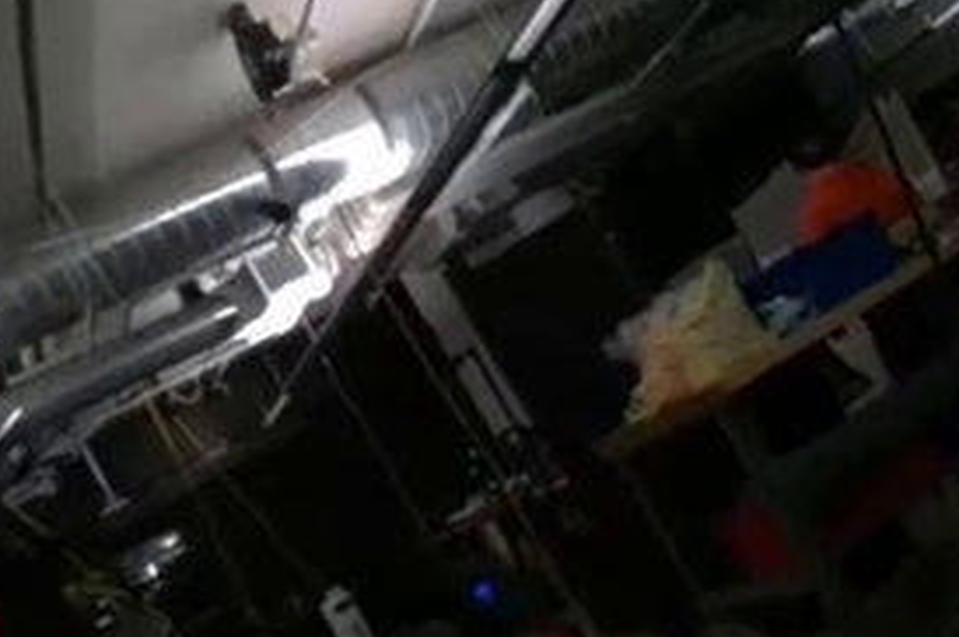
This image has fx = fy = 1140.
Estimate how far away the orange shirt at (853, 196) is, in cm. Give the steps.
True span ≈ 31.6 cm
Edges: (803, 207), (905, 186)
Apparent span = √((905 - 803)² + (207 - 186)²) = 104 px
Depth = focal length · true span / apparent span = 1140 · 31.6 / 104 = 346.4 cm
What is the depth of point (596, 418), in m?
3.619
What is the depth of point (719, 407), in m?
3.127
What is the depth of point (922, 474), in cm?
328.8
